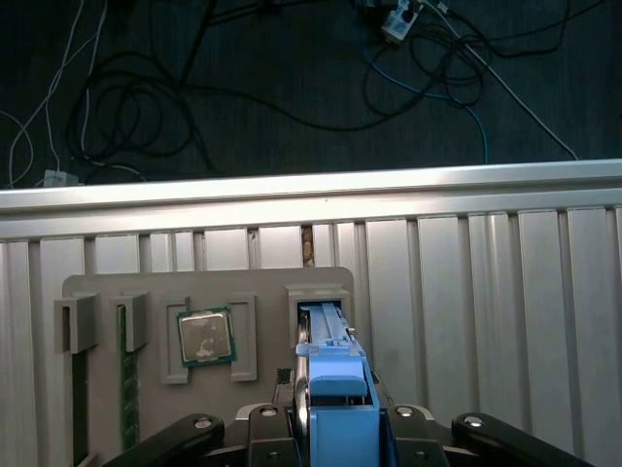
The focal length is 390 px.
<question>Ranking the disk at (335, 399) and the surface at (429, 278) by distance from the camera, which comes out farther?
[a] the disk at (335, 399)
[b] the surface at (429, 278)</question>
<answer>[b]</answer>
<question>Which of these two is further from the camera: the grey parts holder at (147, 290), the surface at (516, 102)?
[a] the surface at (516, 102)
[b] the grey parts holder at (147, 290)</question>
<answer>[a]</answer>
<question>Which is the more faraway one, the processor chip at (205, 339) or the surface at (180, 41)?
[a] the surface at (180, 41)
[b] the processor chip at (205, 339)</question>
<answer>[a]</answer>
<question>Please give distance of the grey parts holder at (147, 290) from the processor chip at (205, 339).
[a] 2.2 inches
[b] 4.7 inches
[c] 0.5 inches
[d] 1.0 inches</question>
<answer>[a]</answer>
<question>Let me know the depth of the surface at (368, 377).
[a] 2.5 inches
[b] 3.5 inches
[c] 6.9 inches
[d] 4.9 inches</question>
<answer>[d]</answer>
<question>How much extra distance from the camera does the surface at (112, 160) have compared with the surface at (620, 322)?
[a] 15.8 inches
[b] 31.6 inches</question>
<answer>[b]</answer>
